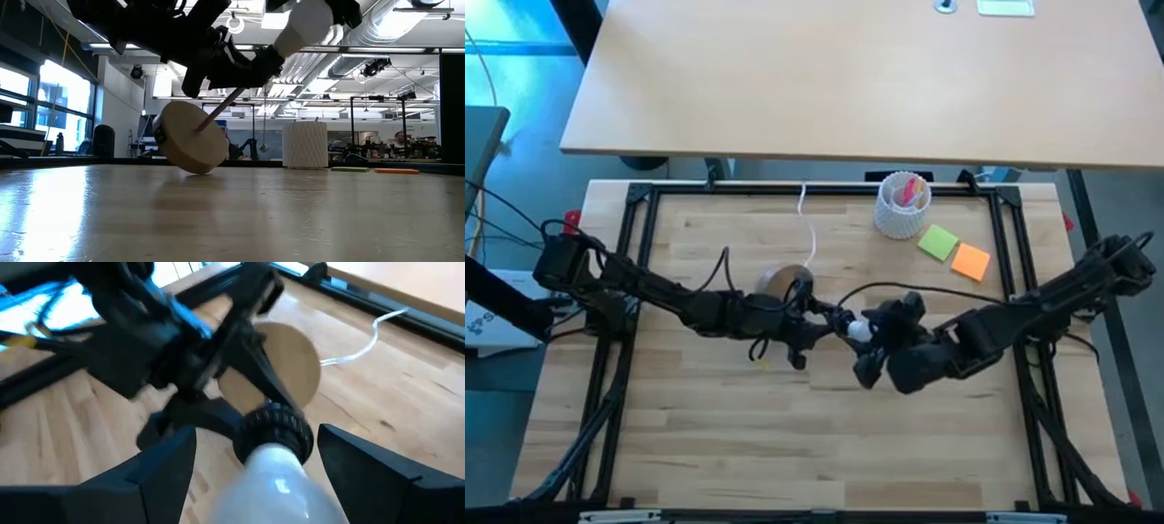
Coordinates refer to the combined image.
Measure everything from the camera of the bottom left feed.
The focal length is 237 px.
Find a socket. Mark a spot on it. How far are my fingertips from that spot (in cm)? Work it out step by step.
Where the fingertips would meet: at (259, 434), depth: about 10.9 cm
Socket: at (277, 431), depth: about 14.5 cm
Forward = object depth - fingertip depth = 14.5 - 10.9 = 3.6 cm
Right of the fingertips: about 1.4 cm
Down from the fingertips: about 0.4 cm
Total distance = sqrt(forward^2 + right^2 + down^2) = sqrt(3.6^2 + 1.4^2 + 0.4^2) = 3.9 cm
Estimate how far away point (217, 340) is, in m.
0.179
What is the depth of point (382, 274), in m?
0.596
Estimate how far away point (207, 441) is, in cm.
35.9
